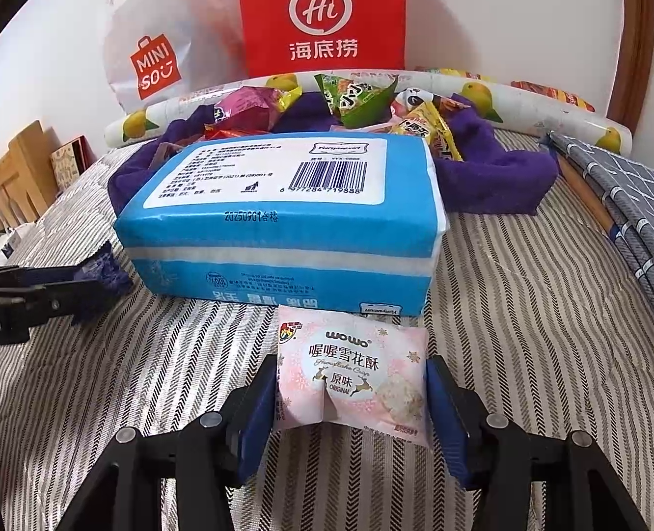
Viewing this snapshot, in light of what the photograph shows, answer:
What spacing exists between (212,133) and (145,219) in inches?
5.65

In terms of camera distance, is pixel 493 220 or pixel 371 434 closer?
pixel 371 434

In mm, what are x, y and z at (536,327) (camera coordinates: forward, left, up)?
(128, -109, -31)

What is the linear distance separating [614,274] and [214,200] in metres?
0.26

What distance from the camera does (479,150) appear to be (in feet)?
0.72

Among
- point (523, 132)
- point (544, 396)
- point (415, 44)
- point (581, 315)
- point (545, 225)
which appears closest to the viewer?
point (544, 396)

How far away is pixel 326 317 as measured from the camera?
4.57 inches

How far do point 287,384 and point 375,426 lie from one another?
3.3 centimetres

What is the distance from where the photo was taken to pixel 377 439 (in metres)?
0.10

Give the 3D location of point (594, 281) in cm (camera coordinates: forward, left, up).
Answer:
(14.3, -17.8, -0.8)

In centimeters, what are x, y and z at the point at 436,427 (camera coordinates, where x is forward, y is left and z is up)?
(8.5, -3.6, -5.3)

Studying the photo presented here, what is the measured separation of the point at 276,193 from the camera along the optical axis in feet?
0.38

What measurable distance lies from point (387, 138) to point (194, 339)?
144 mm

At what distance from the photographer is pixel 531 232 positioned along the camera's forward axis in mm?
181

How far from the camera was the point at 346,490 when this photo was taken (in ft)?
0.29

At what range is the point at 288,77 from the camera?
0.33 meters

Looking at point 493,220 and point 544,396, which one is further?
point 493,220

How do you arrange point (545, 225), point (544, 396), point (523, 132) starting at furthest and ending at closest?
point (523, 132) > point (545, 225) > point (544, 396)

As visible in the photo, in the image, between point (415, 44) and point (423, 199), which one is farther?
point (415, 44)

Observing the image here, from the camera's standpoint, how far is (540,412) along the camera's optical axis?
0.314ft

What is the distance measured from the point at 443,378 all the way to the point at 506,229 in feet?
0.46

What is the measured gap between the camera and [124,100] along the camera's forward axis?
377 millimetres

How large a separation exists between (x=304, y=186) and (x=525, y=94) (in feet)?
1.24
